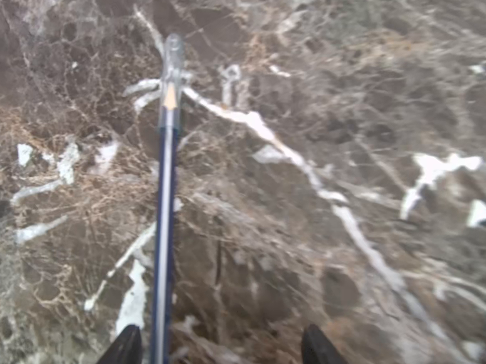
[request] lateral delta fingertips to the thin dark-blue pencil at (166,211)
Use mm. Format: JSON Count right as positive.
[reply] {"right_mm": -23}
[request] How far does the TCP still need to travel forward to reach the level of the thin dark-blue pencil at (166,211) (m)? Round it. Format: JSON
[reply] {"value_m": 0.04}
